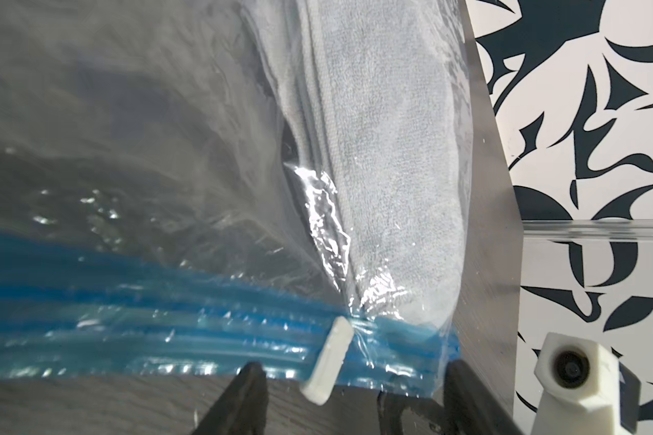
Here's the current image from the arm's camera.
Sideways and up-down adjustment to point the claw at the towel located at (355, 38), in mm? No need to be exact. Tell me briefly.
Slide 3 millimetres to the right and 73 millimetres up.

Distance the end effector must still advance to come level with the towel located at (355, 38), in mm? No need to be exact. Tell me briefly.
About 121 millimetres, forward only.

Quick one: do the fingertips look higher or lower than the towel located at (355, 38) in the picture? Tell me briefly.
The fingertips are lower in the picture.

